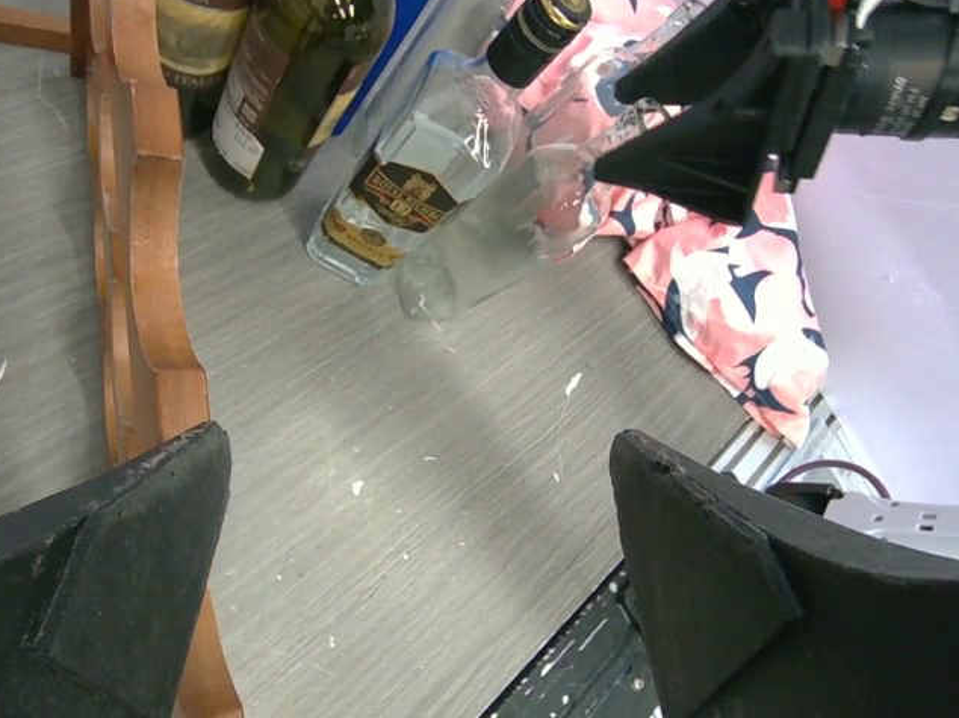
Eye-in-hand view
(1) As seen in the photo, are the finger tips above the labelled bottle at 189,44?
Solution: no
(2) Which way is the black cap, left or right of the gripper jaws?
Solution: right
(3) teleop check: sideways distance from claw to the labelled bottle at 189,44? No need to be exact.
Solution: left by 138 millimeters
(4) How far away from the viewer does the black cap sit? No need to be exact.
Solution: 319 millimeters
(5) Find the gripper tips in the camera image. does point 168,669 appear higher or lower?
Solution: lower
